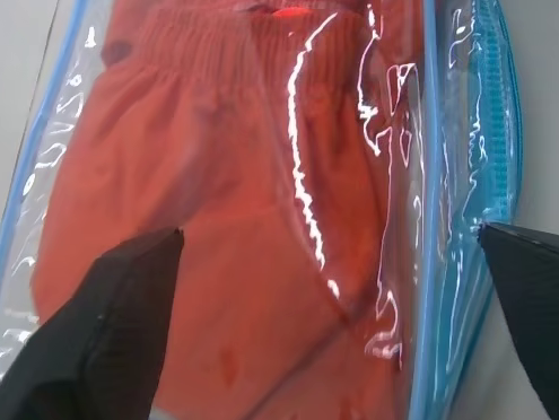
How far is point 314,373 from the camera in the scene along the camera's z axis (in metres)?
0.126

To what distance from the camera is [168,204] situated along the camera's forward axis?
0.517ft

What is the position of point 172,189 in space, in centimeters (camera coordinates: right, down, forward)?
(-3.8, -0.7, 15.8)

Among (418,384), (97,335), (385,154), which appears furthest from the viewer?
(385,154)

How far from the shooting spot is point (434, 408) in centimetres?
10.7

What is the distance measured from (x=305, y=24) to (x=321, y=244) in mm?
79

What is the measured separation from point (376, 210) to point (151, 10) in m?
0.136

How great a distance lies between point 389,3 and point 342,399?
0.420ft

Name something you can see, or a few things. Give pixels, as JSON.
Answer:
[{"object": "clear plastic pouch", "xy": [373, 163]}]

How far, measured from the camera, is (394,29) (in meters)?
0.148

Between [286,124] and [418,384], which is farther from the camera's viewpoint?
[286,124]

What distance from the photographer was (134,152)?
16.9cm

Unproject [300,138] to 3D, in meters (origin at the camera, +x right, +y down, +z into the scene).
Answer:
(0.007, -0.023, 0.145)

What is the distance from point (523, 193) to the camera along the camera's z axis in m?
0.132

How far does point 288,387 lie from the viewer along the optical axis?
12.8 centimetres

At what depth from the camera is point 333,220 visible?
0.444 ft

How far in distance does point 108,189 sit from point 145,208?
22 mm

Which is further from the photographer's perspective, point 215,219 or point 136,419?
point 215,219
